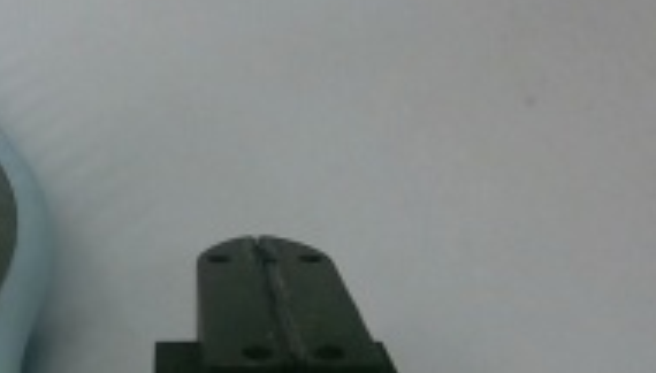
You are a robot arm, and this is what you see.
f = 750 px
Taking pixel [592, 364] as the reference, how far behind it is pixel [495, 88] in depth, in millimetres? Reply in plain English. Something like 35 mm.
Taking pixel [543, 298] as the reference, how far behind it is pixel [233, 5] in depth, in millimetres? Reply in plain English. Something like 34 mm.
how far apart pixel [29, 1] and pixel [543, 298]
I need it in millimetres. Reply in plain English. 140 mm or so.
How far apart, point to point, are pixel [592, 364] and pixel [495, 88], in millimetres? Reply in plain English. 68 mm
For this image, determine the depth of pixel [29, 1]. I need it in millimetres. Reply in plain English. It's roughly 185 mm from the lens.
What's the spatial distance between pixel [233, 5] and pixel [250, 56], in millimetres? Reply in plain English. ~18 mm
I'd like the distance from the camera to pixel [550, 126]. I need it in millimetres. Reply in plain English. I'd say 182 mm.
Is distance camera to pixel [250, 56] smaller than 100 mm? No.
